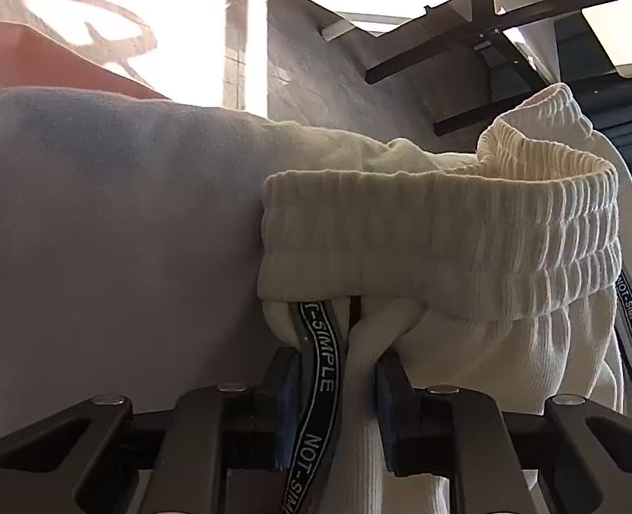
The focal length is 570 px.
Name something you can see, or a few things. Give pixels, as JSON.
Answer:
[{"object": "black drawstring", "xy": [316, 366]}]

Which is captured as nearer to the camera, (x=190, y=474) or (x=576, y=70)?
(x=190, y=474)

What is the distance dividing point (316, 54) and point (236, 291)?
1202mm

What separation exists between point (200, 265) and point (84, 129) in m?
0.059

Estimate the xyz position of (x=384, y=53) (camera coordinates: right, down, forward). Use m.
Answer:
(0.184, -0.549, 1.461)

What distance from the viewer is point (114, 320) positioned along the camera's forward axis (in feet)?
0.520

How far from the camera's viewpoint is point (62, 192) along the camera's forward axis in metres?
0.156

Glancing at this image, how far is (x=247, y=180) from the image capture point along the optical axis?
20.4 cm

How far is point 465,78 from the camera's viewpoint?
1.807 m

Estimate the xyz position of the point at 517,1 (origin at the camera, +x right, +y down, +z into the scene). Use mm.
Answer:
(474, -602, 1187)

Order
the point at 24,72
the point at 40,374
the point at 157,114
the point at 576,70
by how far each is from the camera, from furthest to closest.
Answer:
1. the point at 576,70
2. the point at 24,72
3. the point at 157,114
4. the point at 40,374

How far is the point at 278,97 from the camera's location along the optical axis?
117.2 cm

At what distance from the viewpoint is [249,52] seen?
1.136 m

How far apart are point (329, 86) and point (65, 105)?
1193 mm

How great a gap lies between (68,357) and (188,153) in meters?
0.083

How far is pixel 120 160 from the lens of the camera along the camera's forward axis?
174 millimetres

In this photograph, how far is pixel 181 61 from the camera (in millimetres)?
1001

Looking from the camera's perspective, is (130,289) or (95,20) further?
(95,20)
